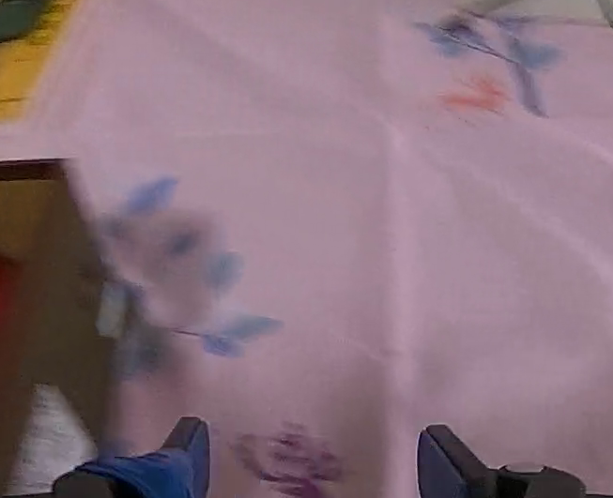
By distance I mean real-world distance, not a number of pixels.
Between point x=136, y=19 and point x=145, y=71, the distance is 9 cm.
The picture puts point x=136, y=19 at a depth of 59 cm.
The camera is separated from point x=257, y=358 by 35 cm.
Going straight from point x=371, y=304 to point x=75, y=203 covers 16 cm.
